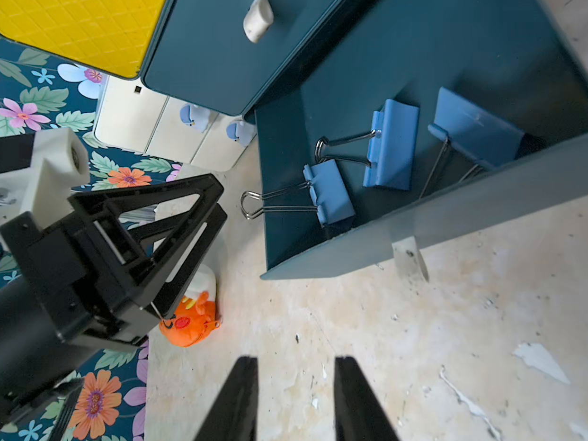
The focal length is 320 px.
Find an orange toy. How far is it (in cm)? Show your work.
Pixel: (195, 321)
Endpoints: (168, 339), (213, 301)
Span in pixels = sqrt((213 - 168)^2 + (339 - 301)^2) = 59 px
Real span ≈ 6.9 cm
Distance from the camera = focal length * real span / span in pixels = 320 * 6.9 / 59 = 37.4 cm
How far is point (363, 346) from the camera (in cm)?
21.6
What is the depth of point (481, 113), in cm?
16.6
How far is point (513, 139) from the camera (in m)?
0.156
